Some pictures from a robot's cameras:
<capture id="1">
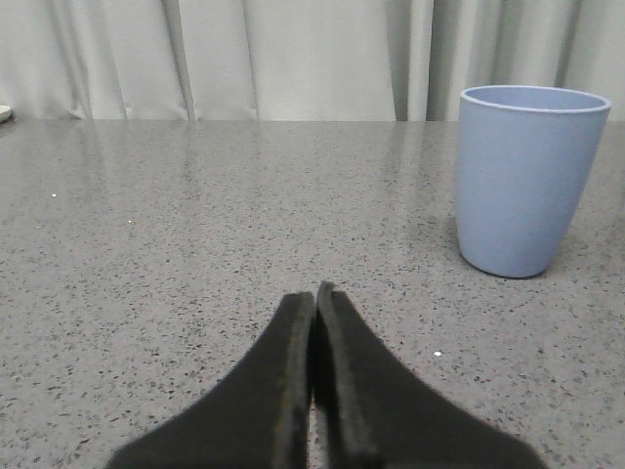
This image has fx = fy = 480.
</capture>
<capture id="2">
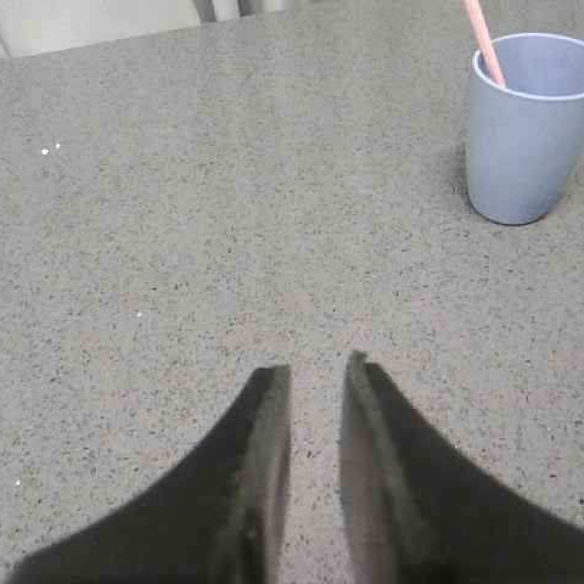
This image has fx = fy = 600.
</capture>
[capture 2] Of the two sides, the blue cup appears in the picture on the right.
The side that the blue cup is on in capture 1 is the right.
